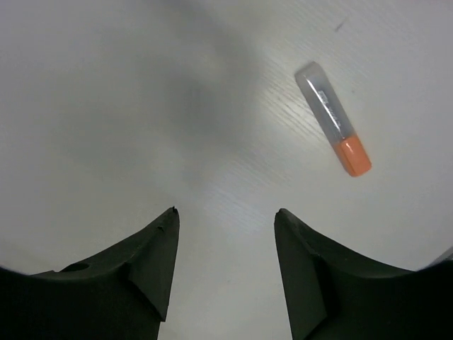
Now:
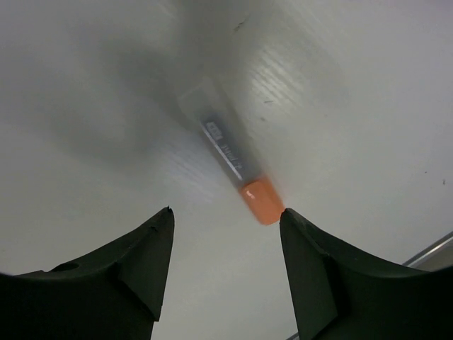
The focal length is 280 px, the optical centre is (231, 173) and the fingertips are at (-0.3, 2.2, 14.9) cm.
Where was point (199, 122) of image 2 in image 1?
[314, 91]
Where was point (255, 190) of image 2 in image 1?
[351, 142]
